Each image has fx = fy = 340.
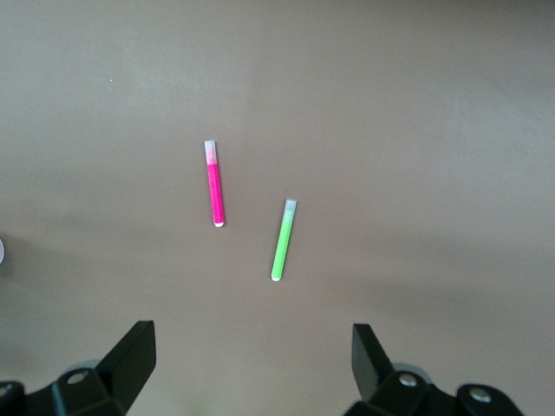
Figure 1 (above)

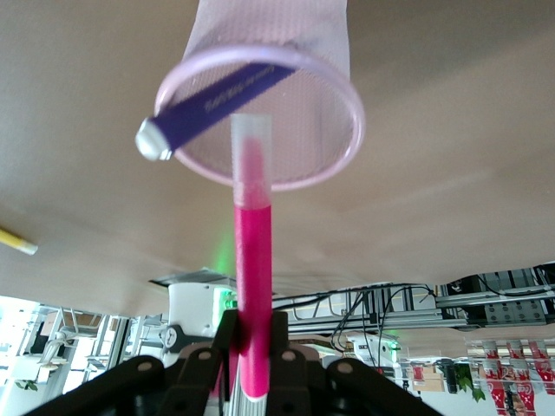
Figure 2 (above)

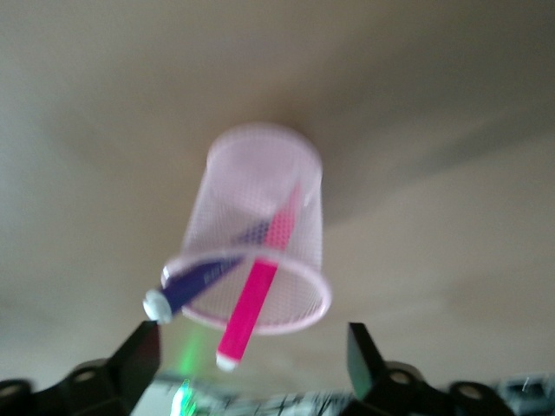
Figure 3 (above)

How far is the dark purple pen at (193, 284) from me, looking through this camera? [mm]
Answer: About 176 mm.
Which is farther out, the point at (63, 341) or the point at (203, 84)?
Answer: The point at (63, 341).
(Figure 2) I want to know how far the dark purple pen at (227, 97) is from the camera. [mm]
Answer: About 143 mm.
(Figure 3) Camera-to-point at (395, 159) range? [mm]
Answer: About 220 mm.
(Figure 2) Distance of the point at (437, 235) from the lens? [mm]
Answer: About 451 mm.
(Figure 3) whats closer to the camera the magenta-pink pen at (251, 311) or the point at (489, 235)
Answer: The magenta-pink pen at (251, 311).
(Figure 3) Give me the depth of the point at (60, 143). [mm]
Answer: About 227 mm.
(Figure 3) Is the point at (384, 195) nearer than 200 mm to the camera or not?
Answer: No.
